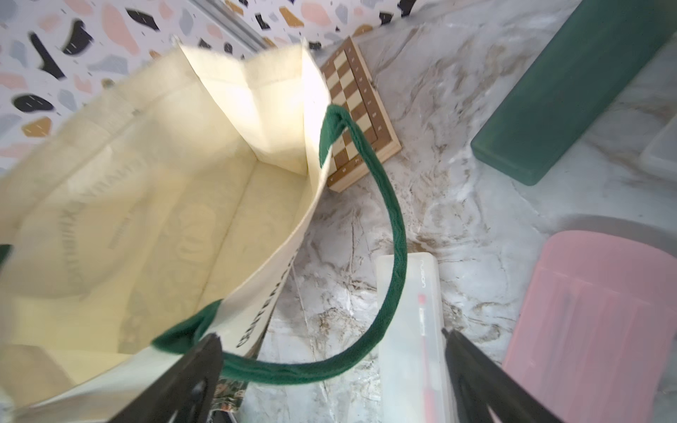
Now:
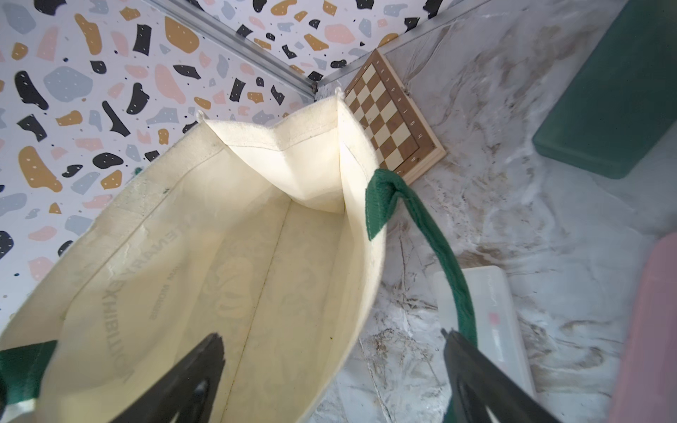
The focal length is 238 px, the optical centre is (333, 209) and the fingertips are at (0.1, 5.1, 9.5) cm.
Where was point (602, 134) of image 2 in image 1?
[521, 145]
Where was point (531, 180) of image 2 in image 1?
[467, 180]
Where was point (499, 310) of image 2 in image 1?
[427, 291]
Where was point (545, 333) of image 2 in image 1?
[461, 313]
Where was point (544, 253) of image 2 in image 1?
[469, 244]
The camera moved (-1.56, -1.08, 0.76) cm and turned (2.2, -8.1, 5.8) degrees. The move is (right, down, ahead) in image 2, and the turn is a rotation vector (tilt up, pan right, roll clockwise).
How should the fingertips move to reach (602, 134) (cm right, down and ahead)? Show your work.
Same point in image 1: (521, 145)
Lens distortion: small
Corrected for the turn = (521, 145) rotated by (-2.2, 8.1, -5.8) degrees = (572, 124)
Disparity in x = 572 - 602 = -30 px
Pixels from centre = 572 - 333 = 239 px
Depth = (focal length × move right - pixels from centre × move ahead) / disparity = (238 × (-1.56) - 239 × 0.76) / (-30) = (-371.28 - 181.64) / (-30) = -552.92 / (-30) = 18.4 cm
Right of the camera ≈ 20.9 cm
Down from the camera ≈ -5.5 cm
Offset = (right, down, depth) - fingertips = (20.9, -5.5, 18.4) - (0.1, 5.1, 9.5) = (20.8, -10.6, 8.9) cm
Would closing now pinch that exact spot? no
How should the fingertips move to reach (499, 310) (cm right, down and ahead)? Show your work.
Same point in image 1: (427, 291)
Lens distortion: small, but non-square pixels can throw off triangulation
Depth by eye ≈ 24.1 cm
Right of the camera ≈ 16.9 cm
Down from the camera ≈ 9.6 cm
Offset = (right, down, depth) - fingertips = (16.9, 9.6, 24.1) - (0.1, 5.1, 9.5) = (16.8, 4.5, 14.6) cm
Would closing now pinch that exact spot? no
